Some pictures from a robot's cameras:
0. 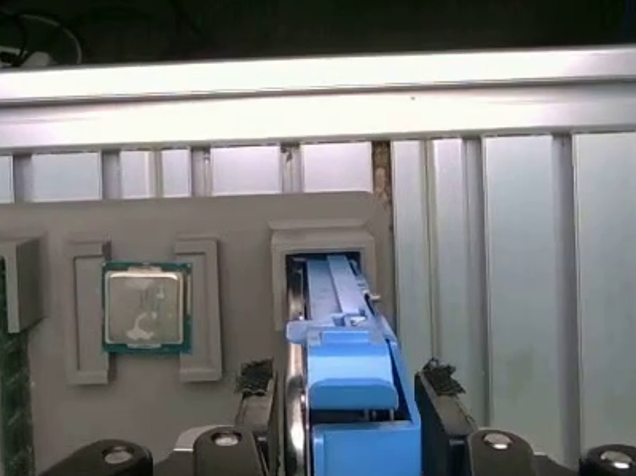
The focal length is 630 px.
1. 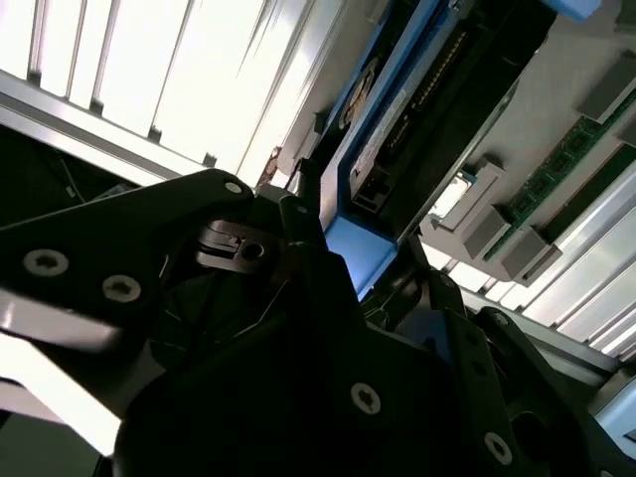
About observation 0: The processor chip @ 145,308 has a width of 0.036 meters.
